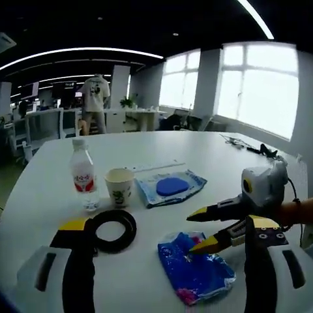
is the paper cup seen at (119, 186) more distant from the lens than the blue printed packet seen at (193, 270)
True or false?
True.
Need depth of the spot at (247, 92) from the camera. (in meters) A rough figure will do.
Looks like 1.97 m.
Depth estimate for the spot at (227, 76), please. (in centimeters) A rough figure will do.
It's 226 cm away.
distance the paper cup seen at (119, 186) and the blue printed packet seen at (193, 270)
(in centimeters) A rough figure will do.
It comes to 23 cm.
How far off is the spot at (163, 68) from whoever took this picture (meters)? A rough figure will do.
Approximately 4.03 m.
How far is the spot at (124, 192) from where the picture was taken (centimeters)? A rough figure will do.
Approximately 31 cm.
